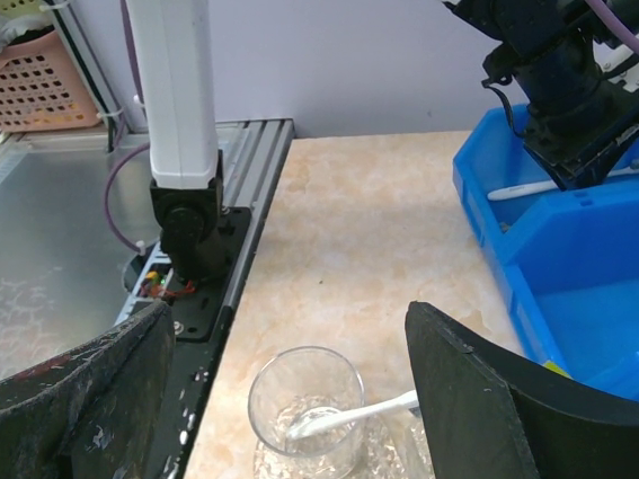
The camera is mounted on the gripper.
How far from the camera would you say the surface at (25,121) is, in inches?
33.4in.
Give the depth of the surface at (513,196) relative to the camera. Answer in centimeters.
56.6cm.
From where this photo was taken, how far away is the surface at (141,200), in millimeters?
683mm.
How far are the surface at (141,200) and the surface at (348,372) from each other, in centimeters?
45.1cm.
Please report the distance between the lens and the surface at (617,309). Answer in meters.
0.452m.
